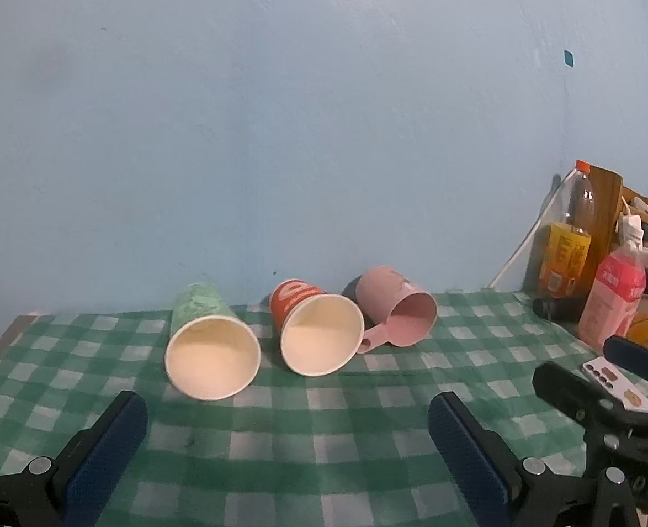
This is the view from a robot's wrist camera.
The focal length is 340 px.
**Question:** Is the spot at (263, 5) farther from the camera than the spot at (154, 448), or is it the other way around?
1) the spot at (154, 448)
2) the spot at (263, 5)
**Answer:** 2

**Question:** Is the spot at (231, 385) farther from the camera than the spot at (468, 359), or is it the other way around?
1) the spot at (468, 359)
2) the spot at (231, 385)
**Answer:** 1

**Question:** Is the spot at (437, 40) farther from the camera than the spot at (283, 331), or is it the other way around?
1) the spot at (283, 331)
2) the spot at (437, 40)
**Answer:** 2

